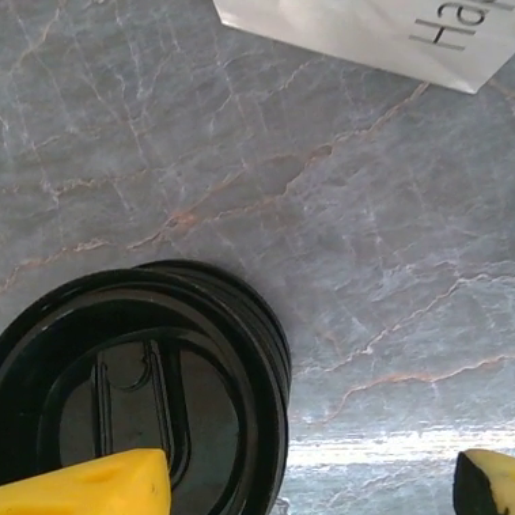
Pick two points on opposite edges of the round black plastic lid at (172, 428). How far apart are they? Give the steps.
Physical size ≈ 8.9 cm
Edge pixels: (4, 332), (278, 489)
Size in pixels = √((278 - 4)² + (489 - 332)²) = 316 px
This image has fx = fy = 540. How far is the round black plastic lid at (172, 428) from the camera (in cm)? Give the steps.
Depth = focal length · physical size / size in pixels = 540 · 8.9 / 316 = 15.2 cm
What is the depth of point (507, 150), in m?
0.223
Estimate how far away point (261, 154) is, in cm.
22.7
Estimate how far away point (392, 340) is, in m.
0.229
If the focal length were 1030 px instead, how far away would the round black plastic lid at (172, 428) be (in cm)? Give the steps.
Depth = focal length · physical size / size in pixels = 1030 · 8.9 / 316 = 29.0 cm
